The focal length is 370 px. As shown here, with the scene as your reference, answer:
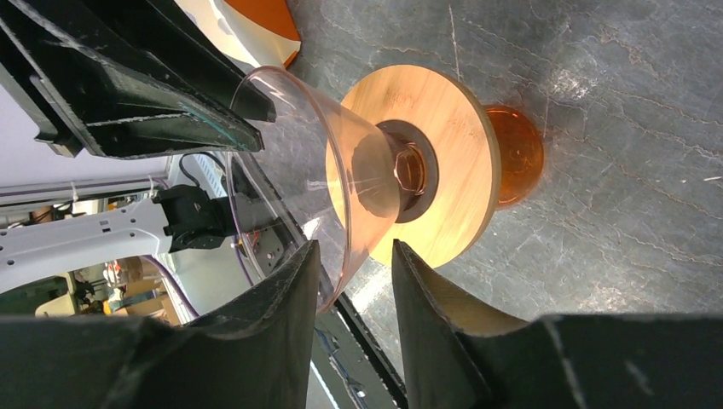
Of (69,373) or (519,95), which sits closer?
(69,373)

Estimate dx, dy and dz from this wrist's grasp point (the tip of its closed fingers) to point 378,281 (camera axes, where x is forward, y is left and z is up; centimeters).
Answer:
(29.0, -2.4, -7.4)

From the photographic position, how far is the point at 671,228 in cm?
24.3

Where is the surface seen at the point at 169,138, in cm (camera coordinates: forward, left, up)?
(19.7, 10.3, 3.6)

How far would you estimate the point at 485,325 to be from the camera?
69 millimetres

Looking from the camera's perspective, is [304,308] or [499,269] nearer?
[304,308]

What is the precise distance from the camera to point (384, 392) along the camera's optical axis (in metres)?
0.461

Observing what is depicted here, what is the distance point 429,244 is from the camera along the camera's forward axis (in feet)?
0.682

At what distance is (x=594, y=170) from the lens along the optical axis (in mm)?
268

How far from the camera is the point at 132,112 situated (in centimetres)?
18.1

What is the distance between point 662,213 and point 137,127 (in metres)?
0.329

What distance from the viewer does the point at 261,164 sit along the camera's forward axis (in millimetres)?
209

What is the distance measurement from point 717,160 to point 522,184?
116 mm

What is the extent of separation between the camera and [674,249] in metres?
0.244

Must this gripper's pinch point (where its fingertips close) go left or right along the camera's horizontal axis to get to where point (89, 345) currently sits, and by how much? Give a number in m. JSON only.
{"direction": "left", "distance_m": 0.022}

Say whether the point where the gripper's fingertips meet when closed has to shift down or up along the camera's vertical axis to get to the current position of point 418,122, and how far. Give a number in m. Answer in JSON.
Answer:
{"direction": "up", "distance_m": 0.063}

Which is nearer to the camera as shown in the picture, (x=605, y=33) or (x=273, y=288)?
(x=273, y=288)

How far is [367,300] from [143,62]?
1.191ft

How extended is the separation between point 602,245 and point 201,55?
294 millimetres

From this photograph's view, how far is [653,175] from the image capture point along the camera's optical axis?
0.245 meters

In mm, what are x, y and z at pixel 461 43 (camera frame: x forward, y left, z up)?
(320, -89, 141)

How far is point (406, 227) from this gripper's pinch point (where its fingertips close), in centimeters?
7.3

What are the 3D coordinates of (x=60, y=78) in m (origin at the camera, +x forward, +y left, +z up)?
(0.157, 0.129, 0.055)

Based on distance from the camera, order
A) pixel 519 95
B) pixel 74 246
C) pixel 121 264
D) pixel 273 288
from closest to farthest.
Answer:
pixel 273 288
pixel 519 95
pixel 74 246
pixel 121 264

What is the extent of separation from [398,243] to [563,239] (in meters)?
0.205

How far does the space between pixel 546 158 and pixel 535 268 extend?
9.3 cm

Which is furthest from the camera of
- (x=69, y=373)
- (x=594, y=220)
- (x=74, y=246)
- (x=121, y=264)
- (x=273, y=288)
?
(x=121, y=264)
